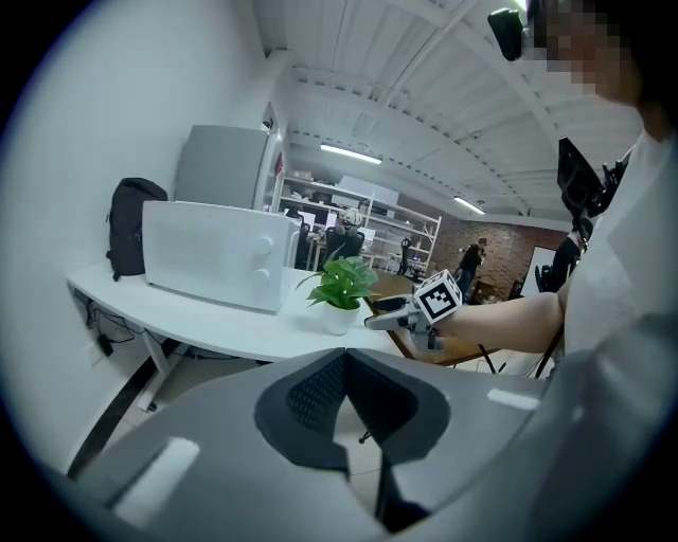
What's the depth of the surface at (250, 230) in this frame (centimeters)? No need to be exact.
34
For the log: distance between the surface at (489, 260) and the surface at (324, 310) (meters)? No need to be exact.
5.14
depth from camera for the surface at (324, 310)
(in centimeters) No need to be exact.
39
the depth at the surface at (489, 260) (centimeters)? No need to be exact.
351
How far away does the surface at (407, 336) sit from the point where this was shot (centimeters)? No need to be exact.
49
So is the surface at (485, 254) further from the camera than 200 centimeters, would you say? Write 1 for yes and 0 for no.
1
